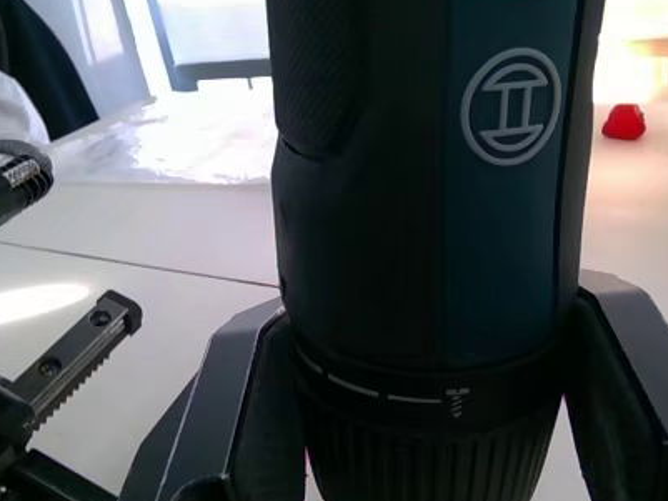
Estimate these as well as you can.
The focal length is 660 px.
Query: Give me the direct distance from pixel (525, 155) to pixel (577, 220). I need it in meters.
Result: 0.014 m
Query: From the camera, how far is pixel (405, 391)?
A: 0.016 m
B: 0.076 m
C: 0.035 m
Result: B: 0.076 m
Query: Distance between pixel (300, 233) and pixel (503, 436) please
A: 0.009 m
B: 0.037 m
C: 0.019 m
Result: B: 0.037 m
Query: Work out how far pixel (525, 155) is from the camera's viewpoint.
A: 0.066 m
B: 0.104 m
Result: A: 0.066 m
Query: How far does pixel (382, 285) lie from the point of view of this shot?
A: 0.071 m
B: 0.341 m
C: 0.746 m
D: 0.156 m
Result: A: 0.071 m
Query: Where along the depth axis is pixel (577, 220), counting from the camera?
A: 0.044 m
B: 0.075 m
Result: B: 0.075 m
